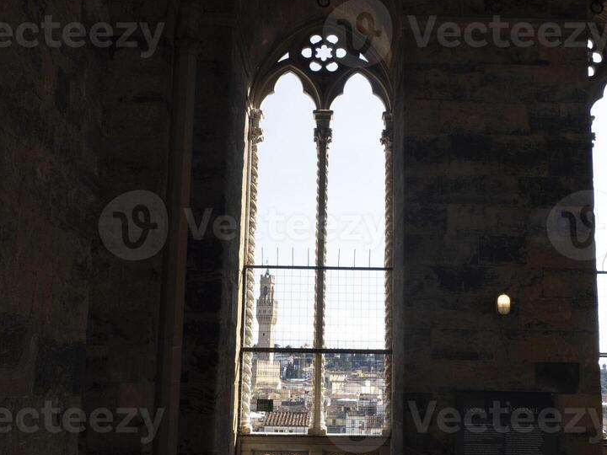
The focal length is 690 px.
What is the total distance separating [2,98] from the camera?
7.16ft

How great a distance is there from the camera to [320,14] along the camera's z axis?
23.2 feet

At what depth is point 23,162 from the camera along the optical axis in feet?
7.56

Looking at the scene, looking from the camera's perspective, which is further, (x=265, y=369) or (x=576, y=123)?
(x=265, y=369)

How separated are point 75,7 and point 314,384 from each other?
15.1ft

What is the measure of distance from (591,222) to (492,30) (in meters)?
1.57

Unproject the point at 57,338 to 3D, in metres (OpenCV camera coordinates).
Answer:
(-0.90, 0.41, 2.57)

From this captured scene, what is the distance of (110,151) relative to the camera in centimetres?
471

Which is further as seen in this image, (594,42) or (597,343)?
(594,42)

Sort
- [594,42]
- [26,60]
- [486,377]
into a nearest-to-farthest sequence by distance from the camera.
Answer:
[26,60] < [486,377] < [594,42]

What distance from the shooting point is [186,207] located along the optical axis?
4.80 meters

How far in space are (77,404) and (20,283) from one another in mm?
666

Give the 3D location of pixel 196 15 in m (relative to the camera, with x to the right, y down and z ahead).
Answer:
(-0.75, -1.51, 5.02)

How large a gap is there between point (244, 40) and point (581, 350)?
363cm

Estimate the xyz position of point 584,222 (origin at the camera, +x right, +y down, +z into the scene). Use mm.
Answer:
(1974, -38, 4712)

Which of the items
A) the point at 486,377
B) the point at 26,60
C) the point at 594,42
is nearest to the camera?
the point at 26,60

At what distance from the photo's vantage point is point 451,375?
15.0 ft

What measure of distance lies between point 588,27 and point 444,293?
226 centimetres

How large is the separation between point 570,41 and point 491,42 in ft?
1.93

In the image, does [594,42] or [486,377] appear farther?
[594,42]

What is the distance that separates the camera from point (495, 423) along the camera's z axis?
4.45 metres

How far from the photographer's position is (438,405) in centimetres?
455

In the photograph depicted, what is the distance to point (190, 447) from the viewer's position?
4.65 m
